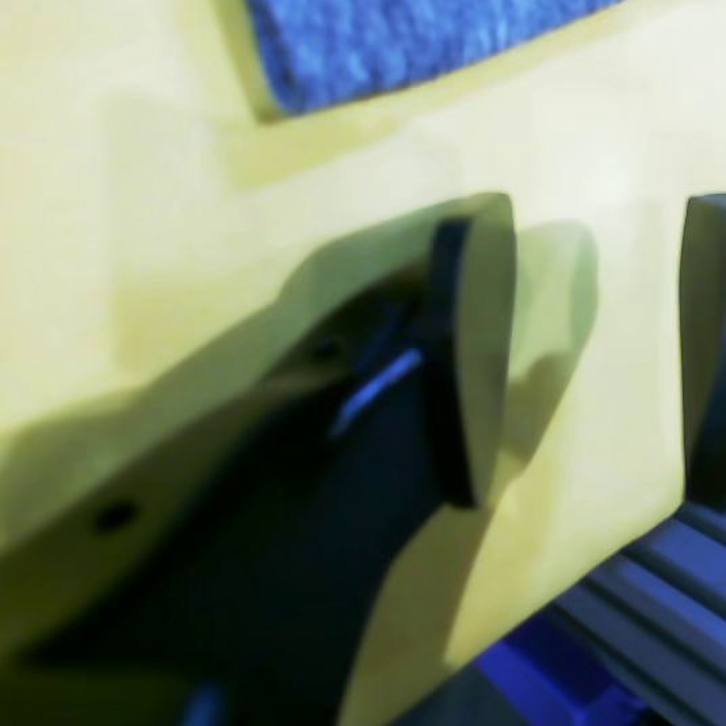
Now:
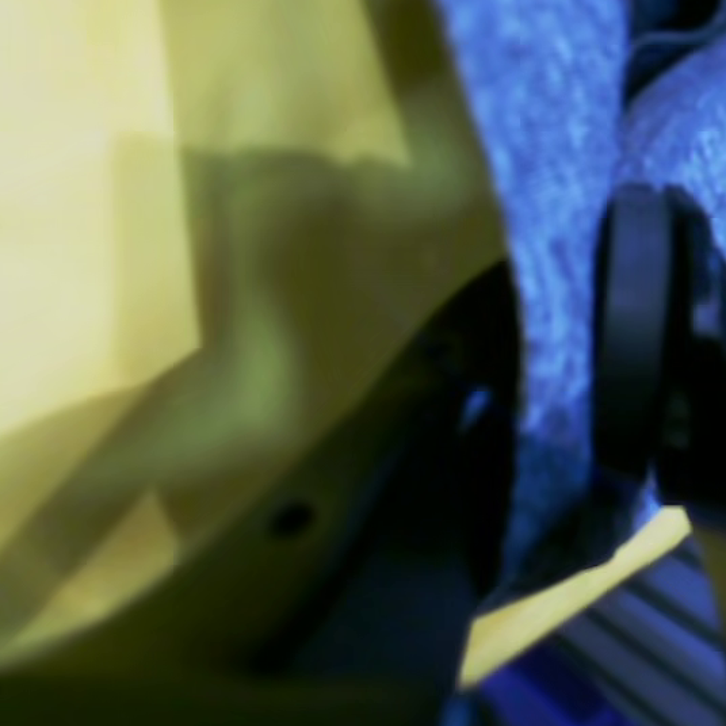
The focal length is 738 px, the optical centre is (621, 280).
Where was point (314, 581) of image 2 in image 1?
on the gripper
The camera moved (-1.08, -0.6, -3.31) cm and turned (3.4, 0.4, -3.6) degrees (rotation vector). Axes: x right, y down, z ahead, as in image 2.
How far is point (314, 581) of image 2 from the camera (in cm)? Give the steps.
In image 1: it moves with the camera, so can't triangulate
Estimated depth: about 5.7 cm
